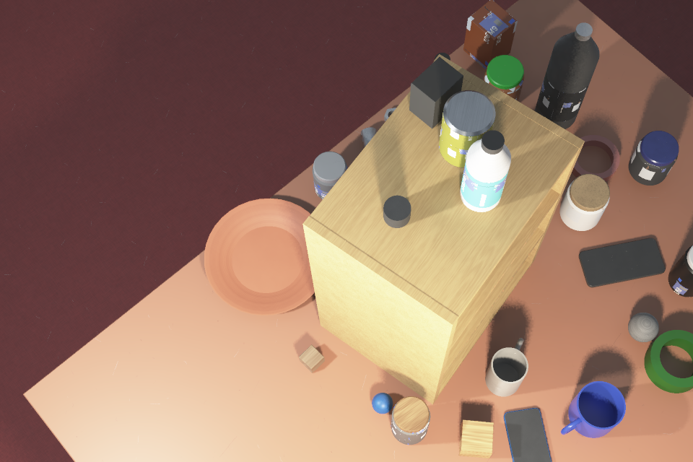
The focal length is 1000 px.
(1) What is the depth value of the bottle near (485, 172) in m?
Solution: approx. 1.35m
(2) Tell me how far into the scene the jar near (410, 420) sits, measured from the camera. Answer in m.
Solution: approx. 1.75m
(3) Can you estimate how far the jar near (410, 420) is from the phone near (621, 262) in m?
Solution: approx. 0.56m
(4) I'd like to know the distance between the bottle near (485, 172) and pixel (47, 255). Answer in m.
Solution: approx. 1.71m
(5) From where this photo was taken, how far away is the phone near (621, 262) in m?
Solution: approx. 1.97m
(6) the mug near (507, 370) or pixel (442, 35) nearer to camera
Solution: the mug near (507, 370)
(7) Does the gap between the lens and pixel (525, 279) exceed 1m? Answer yes or no.
Solution: yes
